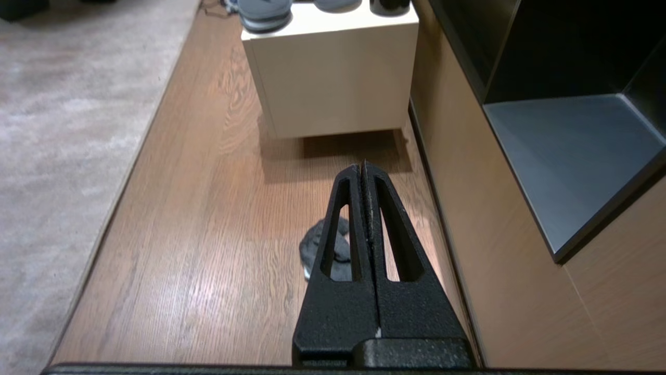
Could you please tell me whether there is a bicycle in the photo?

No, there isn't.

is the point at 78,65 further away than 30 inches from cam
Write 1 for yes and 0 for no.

1

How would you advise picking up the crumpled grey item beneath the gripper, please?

Lower the open fingers around it and close them gently before lifting.

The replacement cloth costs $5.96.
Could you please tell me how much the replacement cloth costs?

The replacement cloth costs $5.96.

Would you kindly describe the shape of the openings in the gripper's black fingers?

Long, narrow slots

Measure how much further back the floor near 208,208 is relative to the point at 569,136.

by 17 inches

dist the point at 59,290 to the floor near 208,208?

They're about 16 inches apart.

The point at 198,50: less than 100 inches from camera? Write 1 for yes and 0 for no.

1

